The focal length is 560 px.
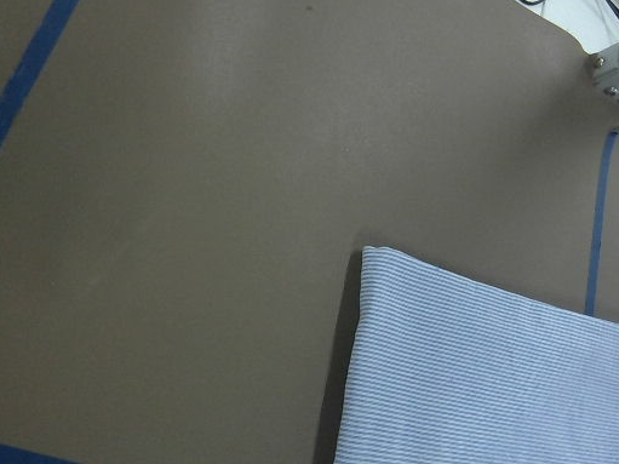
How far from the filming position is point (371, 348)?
1.048ft

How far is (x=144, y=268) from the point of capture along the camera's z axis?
0.889 feet

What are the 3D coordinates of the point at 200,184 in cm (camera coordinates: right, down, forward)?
(-5.7, -2.5, 29.3)

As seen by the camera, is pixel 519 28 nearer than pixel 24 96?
No

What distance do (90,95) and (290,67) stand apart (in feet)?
0.384

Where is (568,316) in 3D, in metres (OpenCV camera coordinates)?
(0.183, 0.060, 0.401)

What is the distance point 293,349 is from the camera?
300mm

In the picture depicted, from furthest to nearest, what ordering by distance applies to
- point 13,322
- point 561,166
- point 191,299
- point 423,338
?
point 561,166, point 423,338, point 191,299, point 13,322

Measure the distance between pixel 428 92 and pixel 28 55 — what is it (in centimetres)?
24.5

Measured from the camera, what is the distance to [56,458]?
0.239 m

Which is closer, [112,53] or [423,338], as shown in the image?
[112,53]

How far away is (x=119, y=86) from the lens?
282 mm

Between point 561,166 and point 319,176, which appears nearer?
point 319,176

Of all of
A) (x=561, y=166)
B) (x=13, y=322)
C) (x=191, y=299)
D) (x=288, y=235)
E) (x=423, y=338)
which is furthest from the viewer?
(x=561, y=166)

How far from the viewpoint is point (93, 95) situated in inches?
10.84

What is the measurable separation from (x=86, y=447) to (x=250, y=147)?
16.8 centimetres

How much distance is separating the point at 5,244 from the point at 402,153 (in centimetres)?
23.3

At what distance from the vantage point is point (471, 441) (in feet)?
1.103

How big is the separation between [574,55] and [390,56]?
195mm

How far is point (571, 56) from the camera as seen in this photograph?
466 millimetres

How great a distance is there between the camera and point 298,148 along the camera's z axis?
326 millimetres

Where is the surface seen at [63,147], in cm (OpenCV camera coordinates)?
(-11.6, -4.0, 26.4)

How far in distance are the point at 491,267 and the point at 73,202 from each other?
0.864 ft
